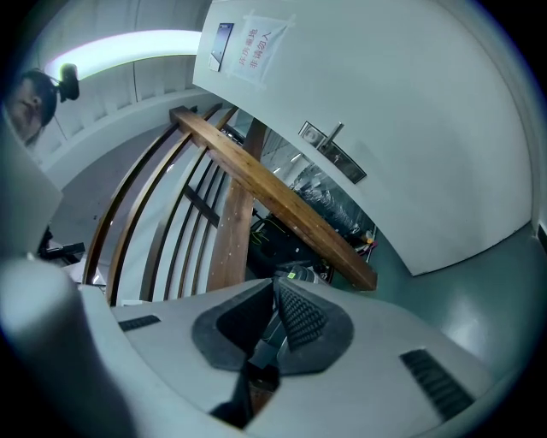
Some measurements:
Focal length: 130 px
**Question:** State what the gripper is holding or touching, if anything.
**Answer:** The gripper doesn't appear to be holding anything clearly identifiable.

**Question:** I want to know how far the point at [297, 186] is from the lock plate seen at [333, 156]. [metres] A rough figure will do. Digits only.
**Answer:** 0.8

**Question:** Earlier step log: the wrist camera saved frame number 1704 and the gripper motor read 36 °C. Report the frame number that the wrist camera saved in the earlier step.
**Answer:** The wrist camera saved frame number 1704.

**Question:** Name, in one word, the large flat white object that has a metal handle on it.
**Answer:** Door

**Question:** Is the lock plate seen at [333, 156] less than 0.3 m away from where the picture was taken? (Y/N)
**Answer:** N

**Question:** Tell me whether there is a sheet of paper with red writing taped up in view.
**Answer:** Yes, a sheet with red writing is taped to the white door.

**Question:** Find the distance between the point at [297, 186] and the camera. [metres] A rough figure will do. Digits only.
**Answer:** 1.3

